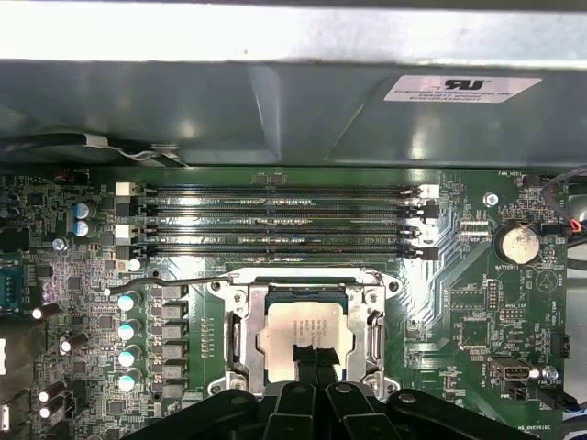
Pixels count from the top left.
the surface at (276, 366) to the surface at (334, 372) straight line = 2.3 inches
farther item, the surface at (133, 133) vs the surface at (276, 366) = the surface at (276, 366)
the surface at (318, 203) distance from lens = 7.6 inches
